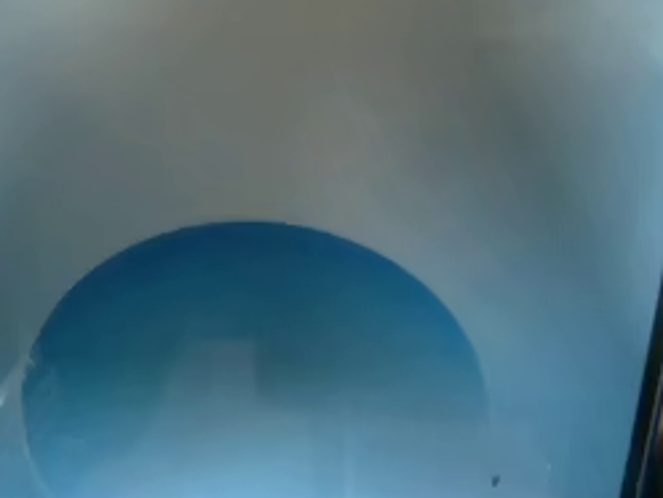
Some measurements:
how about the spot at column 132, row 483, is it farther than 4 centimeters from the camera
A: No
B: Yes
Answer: B: Yes
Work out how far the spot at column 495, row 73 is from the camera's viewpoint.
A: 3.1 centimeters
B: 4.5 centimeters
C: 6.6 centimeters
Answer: C: 6.6 centimeters
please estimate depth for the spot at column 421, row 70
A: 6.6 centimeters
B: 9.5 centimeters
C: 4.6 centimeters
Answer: A: 6.6 centimeters
